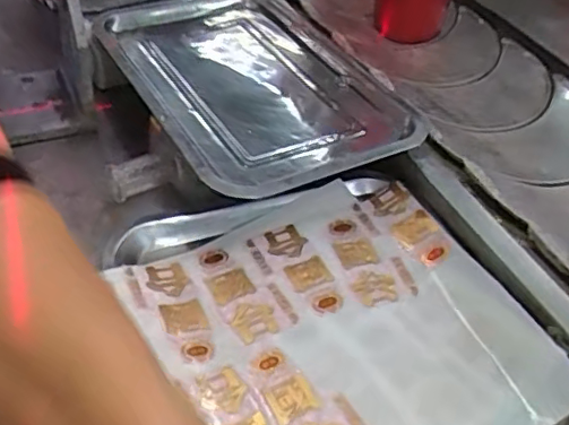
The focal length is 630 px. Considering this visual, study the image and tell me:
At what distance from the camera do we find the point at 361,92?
569mm

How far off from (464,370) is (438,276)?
0.072 metres

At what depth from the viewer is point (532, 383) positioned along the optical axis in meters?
0.421

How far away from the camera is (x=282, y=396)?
409 mm

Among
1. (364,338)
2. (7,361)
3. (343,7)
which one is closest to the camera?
(7,361)

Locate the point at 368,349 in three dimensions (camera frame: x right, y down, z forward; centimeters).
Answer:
(5.6, 9.3, 44.1)

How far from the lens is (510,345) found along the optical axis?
438mm

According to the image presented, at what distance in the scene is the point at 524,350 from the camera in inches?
17.07

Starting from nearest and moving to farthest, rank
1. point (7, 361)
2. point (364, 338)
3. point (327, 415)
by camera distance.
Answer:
1. point (7, 361)
2. point (327, 415)
3. point (364, 338)

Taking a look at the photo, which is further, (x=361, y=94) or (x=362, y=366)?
(x=361, y=94)

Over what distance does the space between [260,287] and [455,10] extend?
422 mm

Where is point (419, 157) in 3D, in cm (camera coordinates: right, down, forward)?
(11.1, -4.6, 53.0)

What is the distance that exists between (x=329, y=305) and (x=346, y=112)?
18.0 cm

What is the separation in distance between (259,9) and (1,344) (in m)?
0.515

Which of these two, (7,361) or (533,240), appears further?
(533,240)

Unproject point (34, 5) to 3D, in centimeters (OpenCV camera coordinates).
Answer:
(-30.9, -25.7, 75.5)

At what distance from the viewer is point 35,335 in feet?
0.696

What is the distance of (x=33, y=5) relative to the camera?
2.481 feet

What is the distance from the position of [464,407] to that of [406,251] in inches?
4.94

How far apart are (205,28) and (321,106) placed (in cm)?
16.7

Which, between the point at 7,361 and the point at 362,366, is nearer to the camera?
the point at 7,361

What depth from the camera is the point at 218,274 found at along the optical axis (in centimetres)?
47.2

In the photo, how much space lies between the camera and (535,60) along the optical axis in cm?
65.1
